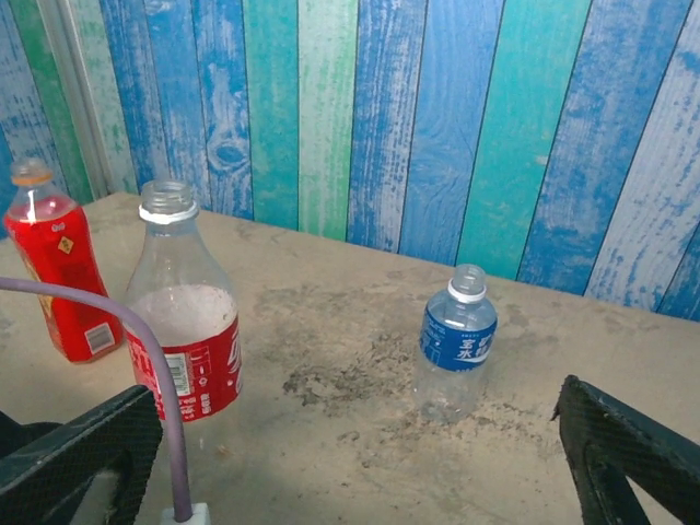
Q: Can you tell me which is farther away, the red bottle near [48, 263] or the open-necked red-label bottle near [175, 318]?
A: The red bottle.
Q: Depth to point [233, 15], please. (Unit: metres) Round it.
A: 0.66 m.
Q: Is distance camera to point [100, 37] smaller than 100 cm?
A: Yes.
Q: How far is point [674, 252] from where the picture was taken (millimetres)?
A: 558 mm.
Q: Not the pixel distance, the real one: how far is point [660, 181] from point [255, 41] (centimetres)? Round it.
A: 60 cm.
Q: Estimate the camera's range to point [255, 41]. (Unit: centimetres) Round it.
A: 66 cm.
